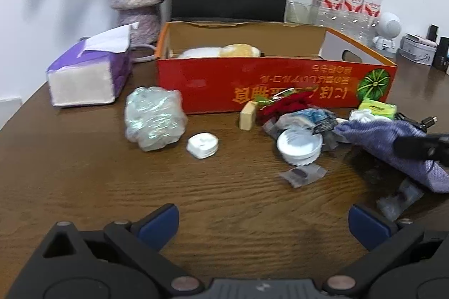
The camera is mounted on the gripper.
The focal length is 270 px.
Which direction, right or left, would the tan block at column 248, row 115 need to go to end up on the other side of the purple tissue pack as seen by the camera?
left

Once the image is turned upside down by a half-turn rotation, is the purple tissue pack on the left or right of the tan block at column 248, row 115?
right

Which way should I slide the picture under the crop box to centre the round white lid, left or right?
left

